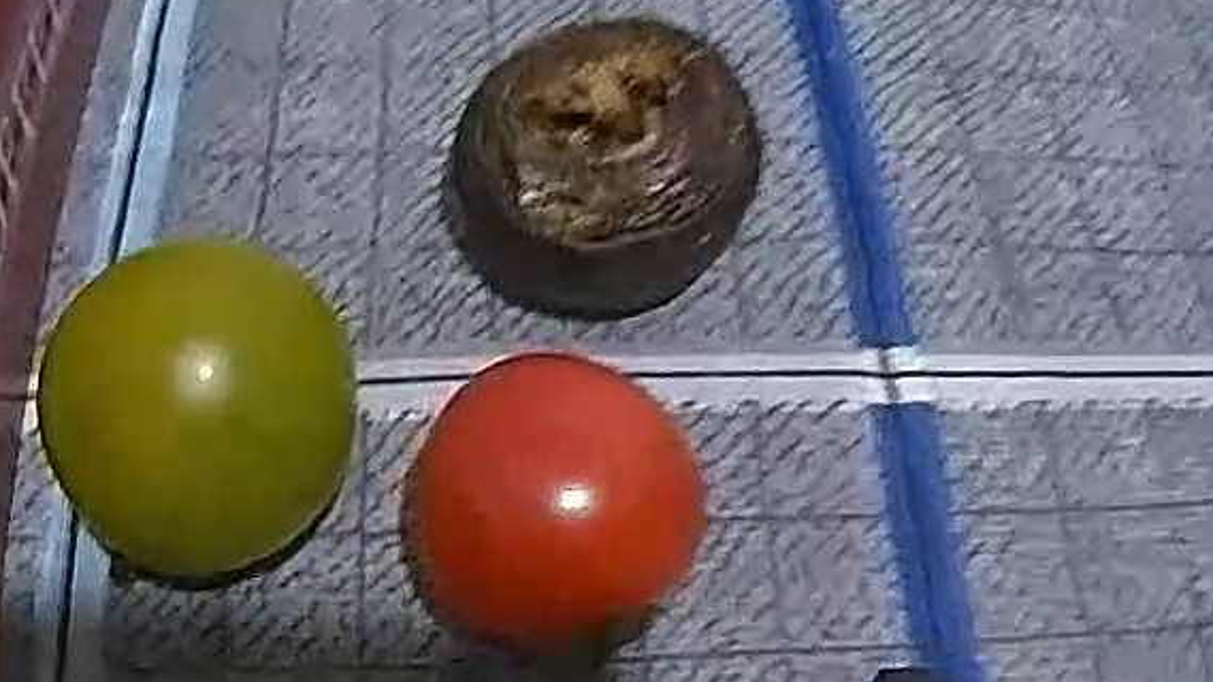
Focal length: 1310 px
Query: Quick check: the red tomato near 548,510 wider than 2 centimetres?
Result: yes
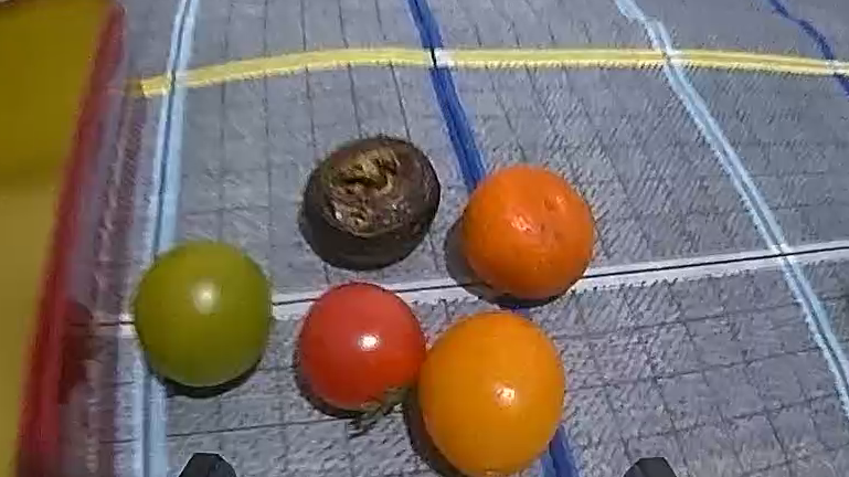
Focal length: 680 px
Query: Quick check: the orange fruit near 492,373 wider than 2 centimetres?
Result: yes
